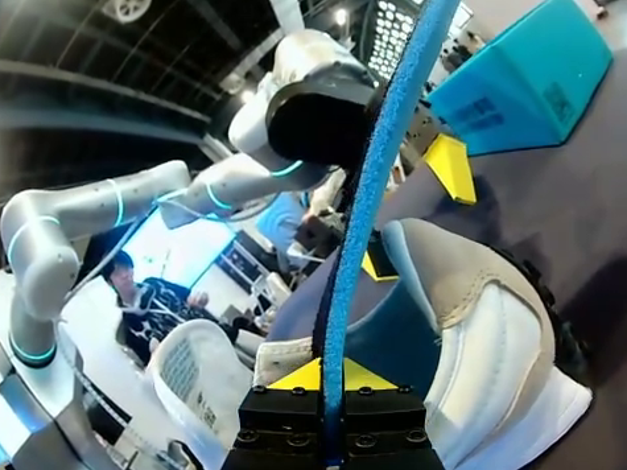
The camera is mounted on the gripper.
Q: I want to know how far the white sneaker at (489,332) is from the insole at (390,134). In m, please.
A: about 0.07 m
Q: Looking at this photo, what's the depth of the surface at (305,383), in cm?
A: about 9 cm
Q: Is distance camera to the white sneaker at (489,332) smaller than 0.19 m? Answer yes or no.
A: yes
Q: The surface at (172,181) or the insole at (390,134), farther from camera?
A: the surface at (172,181)
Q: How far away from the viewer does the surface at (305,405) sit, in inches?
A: about 3 in
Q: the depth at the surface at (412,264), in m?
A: about 0.10 m
